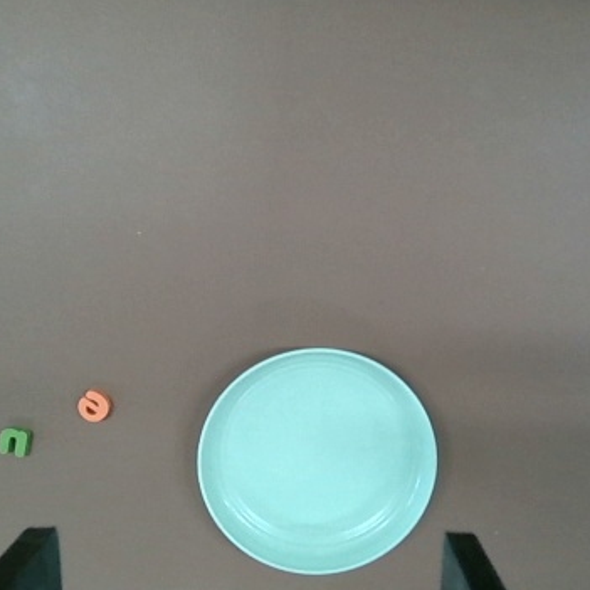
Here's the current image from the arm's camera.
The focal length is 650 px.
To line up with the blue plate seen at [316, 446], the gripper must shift right.
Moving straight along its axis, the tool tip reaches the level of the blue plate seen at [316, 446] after 384 millimeters.
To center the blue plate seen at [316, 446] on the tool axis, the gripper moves 29 millimeters to the right and 102 millimeters down.
